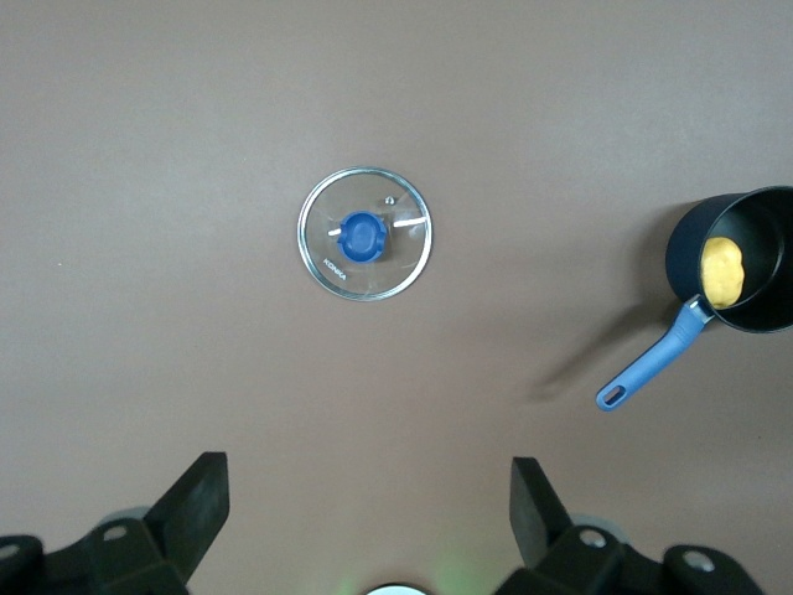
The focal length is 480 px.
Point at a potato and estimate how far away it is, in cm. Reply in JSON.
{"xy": [721, 272], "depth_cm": 59.1}
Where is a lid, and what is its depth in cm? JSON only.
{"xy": [366, 234], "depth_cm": 57.2}
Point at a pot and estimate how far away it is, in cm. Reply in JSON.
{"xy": [688, 253], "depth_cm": 57.3}
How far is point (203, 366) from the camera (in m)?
0.655
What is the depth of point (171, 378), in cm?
65.8
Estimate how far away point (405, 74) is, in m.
0.590
